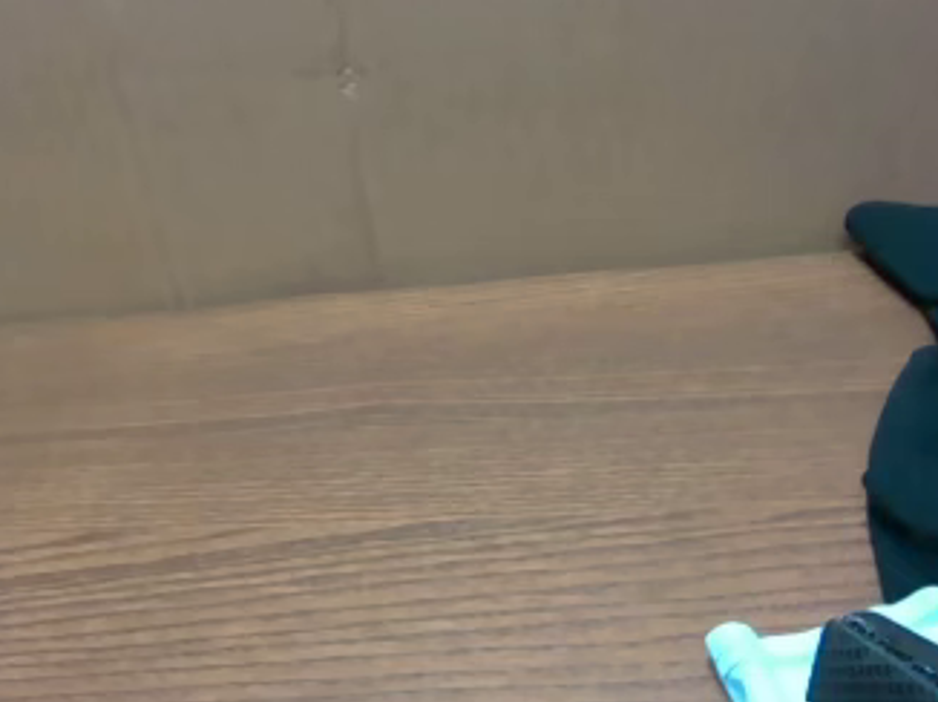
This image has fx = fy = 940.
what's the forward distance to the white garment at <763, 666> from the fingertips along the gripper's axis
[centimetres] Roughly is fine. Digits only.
16
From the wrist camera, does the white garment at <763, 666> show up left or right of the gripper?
right
